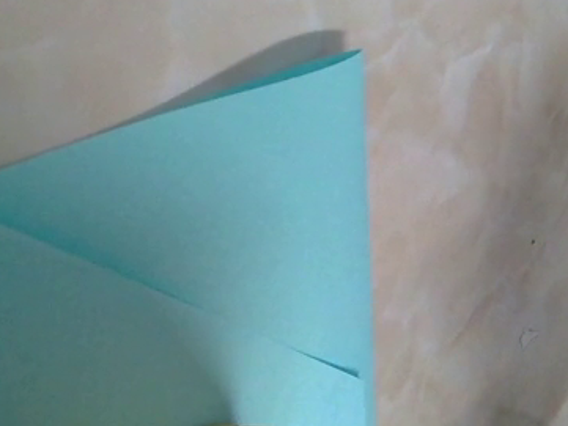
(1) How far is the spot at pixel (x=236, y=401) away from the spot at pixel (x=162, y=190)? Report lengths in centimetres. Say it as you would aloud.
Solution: Four centimetres
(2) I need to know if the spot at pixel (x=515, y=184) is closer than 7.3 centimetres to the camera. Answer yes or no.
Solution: No
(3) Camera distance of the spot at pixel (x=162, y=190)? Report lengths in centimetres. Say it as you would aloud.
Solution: Seven centimetres
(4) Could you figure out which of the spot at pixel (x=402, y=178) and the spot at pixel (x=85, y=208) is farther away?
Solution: The spot at pixel (x=402, y=178)
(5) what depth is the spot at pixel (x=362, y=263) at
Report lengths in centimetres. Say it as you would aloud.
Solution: Eleven centimetres
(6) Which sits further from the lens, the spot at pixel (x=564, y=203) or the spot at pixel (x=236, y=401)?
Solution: The spot at pixel (x=564, y=203)
